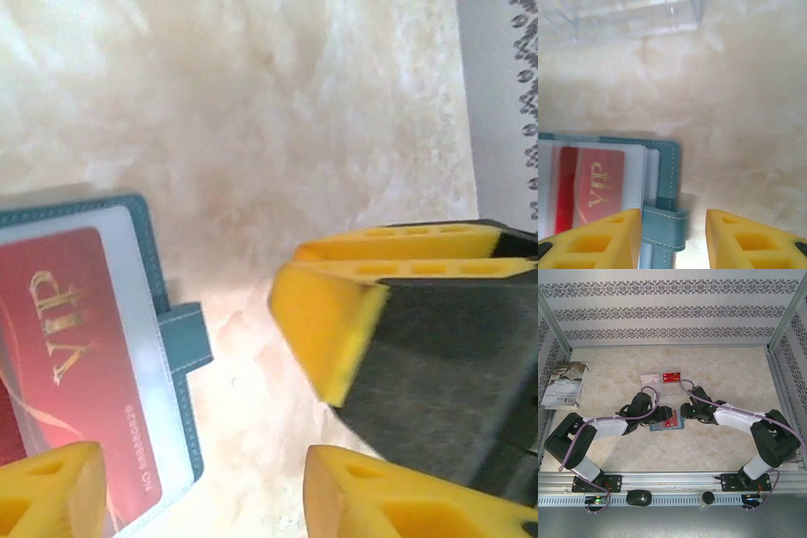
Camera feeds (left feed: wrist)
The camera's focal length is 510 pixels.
tcp to the red card near (41, 344) along the approach axis, how far
Answer in millimetres. Tell me briefly. About 41 mm along the axis.
Would you say the red card near (41, 344) is left or right of the gripper? Tell me briefly. The red card near (41, 344)? left.
